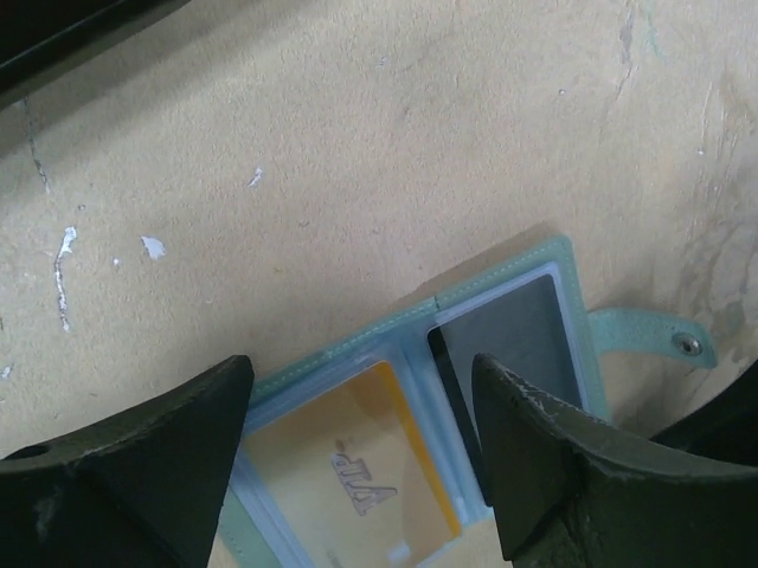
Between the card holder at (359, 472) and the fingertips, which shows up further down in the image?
The card holder at (359, 472) is further down in the image.
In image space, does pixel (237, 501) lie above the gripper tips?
No.
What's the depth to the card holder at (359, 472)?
Looks like 17.1 centimeters.
